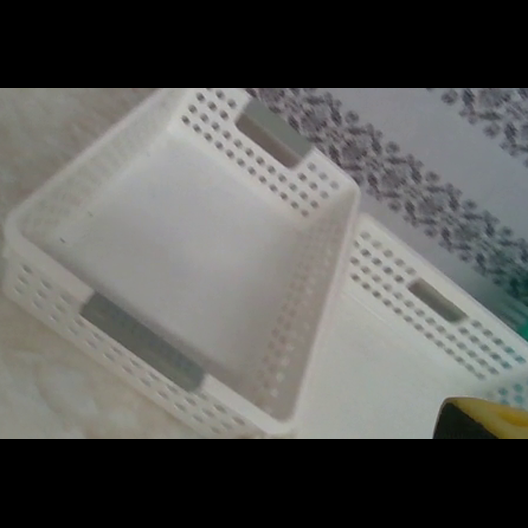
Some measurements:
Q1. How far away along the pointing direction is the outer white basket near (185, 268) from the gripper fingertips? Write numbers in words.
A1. Twenty-nine centimetres

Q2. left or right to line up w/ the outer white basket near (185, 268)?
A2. Left

